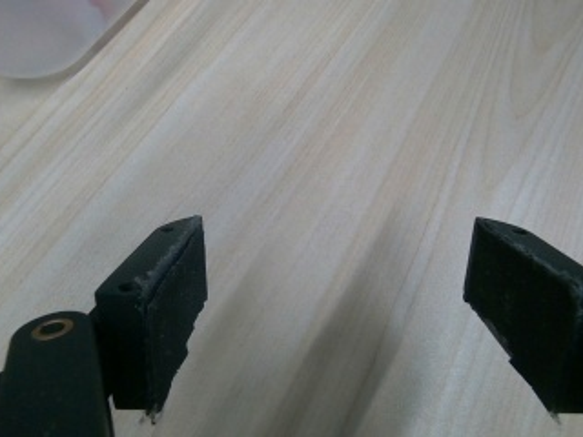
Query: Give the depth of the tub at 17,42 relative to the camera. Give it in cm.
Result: 14.6 centimetres
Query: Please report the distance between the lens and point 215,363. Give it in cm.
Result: 11.8 centimetres
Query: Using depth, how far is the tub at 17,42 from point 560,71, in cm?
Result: 22.3 centimetres
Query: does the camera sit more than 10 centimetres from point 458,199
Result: Yep
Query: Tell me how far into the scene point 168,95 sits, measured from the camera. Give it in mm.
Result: 152 millimetres
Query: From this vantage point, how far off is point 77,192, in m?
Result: 0.135 metres
